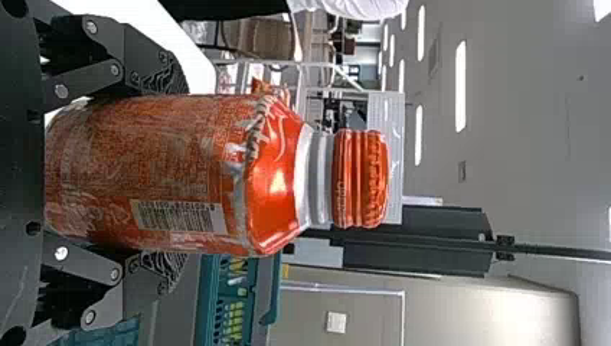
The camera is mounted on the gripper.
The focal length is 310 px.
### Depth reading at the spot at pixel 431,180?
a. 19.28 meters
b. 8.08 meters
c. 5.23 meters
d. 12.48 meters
c

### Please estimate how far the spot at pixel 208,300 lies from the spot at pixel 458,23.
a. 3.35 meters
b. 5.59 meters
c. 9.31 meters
b

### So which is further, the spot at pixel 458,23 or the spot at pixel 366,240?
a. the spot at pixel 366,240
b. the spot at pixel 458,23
b

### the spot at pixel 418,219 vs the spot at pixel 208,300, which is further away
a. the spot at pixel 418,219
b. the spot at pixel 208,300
a

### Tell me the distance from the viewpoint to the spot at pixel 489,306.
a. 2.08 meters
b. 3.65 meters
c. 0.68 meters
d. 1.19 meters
a

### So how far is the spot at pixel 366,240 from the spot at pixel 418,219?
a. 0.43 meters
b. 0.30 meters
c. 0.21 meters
b

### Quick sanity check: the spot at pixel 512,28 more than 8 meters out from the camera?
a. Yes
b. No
b

